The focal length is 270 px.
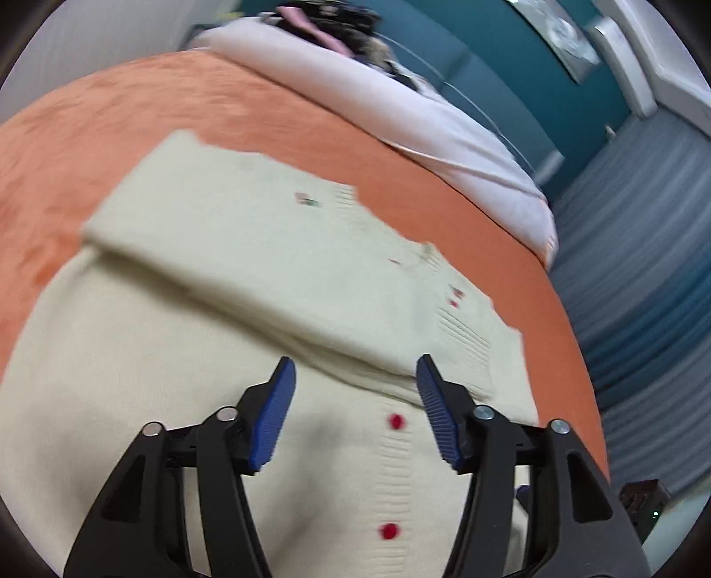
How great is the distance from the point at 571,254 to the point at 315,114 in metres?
1.887

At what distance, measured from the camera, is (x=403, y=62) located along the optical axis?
3.489ft

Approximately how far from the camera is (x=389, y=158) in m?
0.586

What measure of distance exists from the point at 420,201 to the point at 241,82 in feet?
1.515

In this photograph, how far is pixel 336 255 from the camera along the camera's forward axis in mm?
252

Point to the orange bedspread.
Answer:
[147,94]

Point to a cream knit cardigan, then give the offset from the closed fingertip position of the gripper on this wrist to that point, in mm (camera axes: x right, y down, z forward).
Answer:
[187,356], offset (-94, 3, -1)

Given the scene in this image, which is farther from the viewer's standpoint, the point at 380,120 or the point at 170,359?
the point at 380,120

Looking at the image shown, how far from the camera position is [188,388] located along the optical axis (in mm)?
121

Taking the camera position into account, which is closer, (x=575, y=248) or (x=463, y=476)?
(x=463, y=476)

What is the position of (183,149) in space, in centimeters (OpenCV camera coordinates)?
(-17.4, -14.2, 21.1)

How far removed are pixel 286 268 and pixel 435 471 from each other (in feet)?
0.653

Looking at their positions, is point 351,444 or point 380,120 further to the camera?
point 380,120

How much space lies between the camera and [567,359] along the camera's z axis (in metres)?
0.649

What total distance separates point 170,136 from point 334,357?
0.903 ft

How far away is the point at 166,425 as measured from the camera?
102 millimetres

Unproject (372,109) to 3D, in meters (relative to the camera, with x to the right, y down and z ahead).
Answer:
(0.042, -0.450, 0.580)

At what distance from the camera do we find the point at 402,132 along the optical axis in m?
0.634

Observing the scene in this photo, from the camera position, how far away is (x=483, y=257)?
22.85 inches
